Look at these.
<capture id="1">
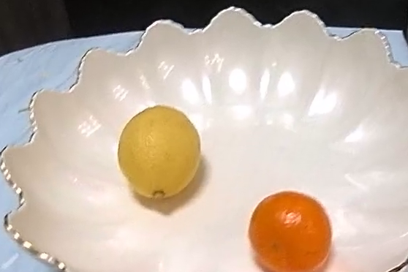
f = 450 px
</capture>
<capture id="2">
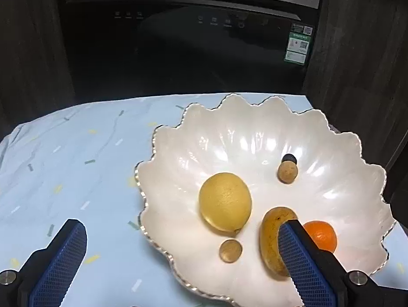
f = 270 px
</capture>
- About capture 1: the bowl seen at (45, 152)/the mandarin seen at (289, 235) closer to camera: the mandarin
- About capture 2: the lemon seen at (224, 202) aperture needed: 2.3 inches
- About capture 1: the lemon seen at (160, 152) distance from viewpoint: 10.5 inches
